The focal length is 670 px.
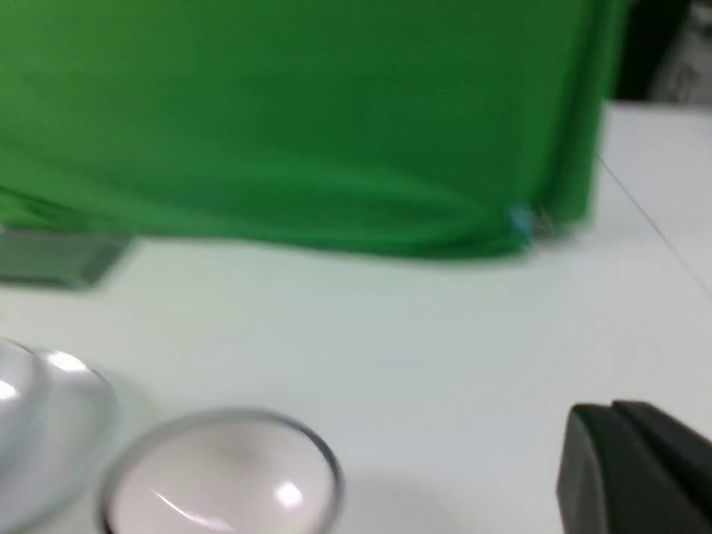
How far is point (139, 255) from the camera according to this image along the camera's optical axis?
664 millimetres

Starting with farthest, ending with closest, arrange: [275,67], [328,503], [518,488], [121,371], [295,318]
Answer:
1. [275,67]
2. [295,318]
3. [121,371]
4. [518,488]
5. [328,503]

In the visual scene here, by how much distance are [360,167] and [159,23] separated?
22.4 cm

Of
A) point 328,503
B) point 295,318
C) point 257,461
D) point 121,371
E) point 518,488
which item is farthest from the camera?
point 295,318

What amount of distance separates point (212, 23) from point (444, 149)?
241 millimetres

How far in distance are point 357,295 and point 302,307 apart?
0.055 metres

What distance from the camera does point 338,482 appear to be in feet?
1.111

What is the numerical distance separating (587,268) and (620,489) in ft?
2.072

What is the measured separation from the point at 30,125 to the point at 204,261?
21.5 centimetres

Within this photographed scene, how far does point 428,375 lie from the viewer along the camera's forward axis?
0.509m

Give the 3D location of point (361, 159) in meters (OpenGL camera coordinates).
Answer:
(0.005, 0.105, -0.658)

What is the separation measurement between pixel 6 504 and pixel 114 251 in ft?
1.084

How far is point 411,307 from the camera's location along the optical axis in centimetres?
59.9

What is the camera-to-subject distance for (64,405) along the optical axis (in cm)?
44.4

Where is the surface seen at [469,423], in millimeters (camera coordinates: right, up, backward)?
(78, -108, -460)

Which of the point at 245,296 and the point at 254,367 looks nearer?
the point at 254,367

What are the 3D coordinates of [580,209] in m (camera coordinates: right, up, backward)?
(0.237, 0.061, -0.711)

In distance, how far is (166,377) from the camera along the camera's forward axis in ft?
1.614

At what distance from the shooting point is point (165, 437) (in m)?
0.361

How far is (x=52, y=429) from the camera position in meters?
0.428

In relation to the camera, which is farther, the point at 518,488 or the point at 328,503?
the point at 518,488

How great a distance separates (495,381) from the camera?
50.7cm

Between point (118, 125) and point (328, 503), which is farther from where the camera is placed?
point (118, 125)
